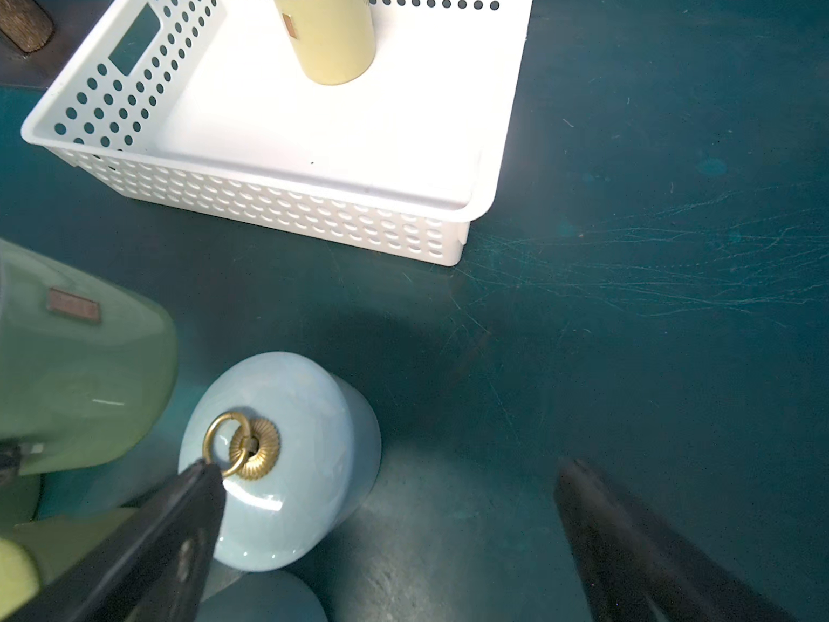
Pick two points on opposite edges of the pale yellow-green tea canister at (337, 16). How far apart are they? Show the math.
Actual size ≈ 7.2 cm
Edge pixels: (289, 34), (368, 5)
Apparent size = sqrt((368 - 289)^2 + (34 - 5)^2) = 84 px
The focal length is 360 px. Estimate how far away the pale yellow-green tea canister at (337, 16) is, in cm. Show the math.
Distance from the camera = focal length * actual size / apparent size = 360 * 7.2 / 84 = 30.9 cm
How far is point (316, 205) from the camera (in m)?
0.243
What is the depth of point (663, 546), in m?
0.065
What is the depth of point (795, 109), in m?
0.286
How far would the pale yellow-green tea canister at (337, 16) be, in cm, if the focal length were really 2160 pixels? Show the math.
Distance from the camera = focal length * actual size / apparent size = 2160 * 7.2 / 84 = 185.1 cm
